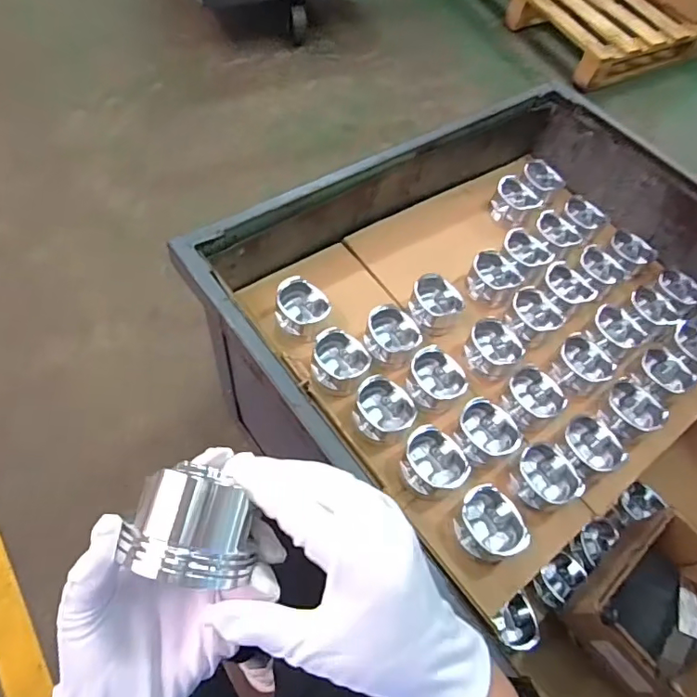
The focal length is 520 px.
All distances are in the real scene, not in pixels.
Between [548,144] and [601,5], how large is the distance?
5.204 feet

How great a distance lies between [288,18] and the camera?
6.410ft

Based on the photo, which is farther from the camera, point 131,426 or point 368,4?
point 368,4

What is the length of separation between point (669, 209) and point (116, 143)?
4.969ft

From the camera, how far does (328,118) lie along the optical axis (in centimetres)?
182.1

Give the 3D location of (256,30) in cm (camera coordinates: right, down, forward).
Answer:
(-35.4, -121.7, 198.1)

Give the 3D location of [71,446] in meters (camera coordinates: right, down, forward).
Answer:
(-0.674, 0.240, 1.232)

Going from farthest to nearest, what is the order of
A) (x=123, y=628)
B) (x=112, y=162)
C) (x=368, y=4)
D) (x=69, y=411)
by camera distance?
(x=368, y=4) > (x=112, y=162) > (x=69, y=411) > (x=123, y=628)

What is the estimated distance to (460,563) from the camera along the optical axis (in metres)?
0.581

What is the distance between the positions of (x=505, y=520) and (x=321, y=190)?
0.488 meters

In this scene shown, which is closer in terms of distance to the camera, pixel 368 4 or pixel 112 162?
pixel 112 162

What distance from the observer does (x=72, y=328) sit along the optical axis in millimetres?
1321

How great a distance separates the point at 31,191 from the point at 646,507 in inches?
66.83

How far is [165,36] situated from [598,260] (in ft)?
6.183

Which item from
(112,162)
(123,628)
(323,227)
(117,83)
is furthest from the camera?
(117,83)

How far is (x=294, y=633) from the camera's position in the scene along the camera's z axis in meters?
0.252

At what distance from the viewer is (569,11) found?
2043mm

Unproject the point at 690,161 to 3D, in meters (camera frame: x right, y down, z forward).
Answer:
(0.942, -0.516, 1.472)

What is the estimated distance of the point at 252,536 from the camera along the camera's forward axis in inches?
11.67

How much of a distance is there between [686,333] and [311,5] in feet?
5.994

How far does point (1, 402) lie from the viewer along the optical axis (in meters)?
1.207

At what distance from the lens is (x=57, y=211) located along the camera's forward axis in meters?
1.458

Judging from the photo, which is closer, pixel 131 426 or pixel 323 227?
pixel 323 227
